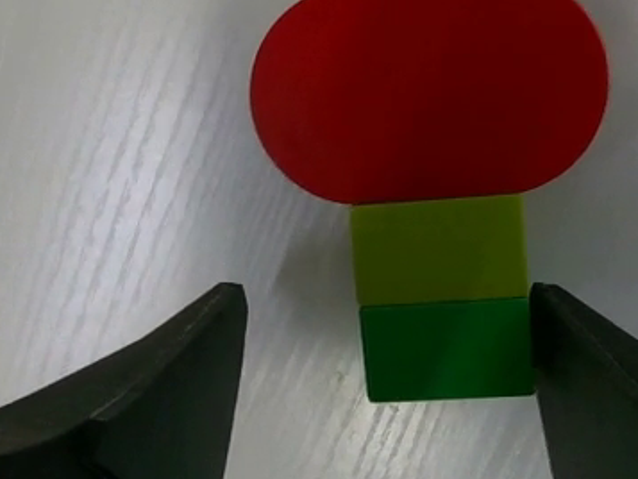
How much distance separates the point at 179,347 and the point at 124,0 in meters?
0.09

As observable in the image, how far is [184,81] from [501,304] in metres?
0.09

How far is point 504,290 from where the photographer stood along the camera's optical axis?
0.12 metres

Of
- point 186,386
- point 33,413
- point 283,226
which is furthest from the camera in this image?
point 283,226

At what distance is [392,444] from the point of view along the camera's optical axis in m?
0.17

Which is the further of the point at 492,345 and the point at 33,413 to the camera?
the point at 492,345

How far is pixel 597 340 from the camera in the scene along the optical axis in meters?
0.11

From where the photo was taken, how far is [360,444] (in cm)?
16.8

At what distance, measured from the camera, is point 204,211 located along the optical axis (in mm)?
164

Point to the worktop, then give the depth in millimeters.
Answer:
(27, 36), 164 millimeters

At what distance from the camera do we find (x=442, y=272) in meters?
0.12

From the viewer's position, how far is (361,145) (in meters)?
0.12

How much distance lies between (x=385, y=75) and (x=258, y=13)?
0.05 metres

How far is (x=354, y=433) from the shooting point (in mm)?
168

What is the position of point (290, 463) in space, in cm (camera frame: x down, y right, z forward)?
(5.4, -0.6, 17.3)

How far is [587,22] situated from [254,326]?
99 mm

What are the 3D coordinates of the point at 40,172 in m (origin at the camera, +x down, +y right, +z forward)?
(-0.016, -0.064, 0.171)

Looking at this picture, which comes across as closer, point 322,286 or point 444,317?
point 444,317
